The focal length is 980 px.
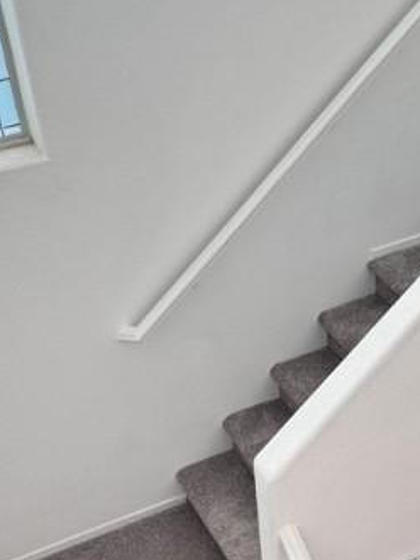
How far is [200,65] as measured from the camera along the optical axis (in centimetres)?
401

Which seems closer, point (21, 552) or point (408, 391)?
point (408, 391)

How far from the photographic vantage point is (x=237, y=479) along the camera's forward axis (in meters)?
4.69

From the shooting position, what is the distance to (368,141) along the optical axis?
14.8 feet

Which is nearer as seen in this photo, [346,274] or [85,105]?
[85,105]

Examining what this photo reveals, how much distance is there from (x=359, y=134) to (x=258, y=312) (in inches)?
36.2

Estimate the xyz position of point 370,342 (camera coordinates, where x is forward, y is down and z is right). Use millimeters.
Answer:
(3283, 211, 538)

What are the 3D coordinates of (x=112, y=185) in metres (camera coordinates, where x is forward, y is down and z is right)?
(4.04, -0.37, -0.39)

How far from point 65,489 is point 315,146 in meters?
1.93

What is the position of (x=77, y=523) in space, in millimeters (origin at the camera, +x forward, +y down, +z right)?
(4645, 1174, -642)

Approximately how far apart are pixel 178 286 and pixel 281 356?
82 centimetres

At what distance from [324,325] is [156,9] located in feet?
5.63

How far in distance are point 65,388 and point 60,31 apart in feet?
4.89

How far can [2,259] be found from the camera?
12.9 feet

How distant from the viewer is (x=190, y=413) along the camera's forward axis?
4.66 m

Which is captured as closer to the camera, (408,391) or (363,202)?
(408,391)

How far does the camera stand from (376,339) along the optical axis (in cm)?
328

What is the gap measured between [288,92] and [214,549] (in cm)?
212

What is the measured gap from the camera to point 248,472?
4720 mm

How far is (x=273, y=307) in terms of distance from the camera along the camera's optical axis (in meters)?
4.63

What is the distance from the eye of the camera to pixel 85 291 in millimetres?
4162
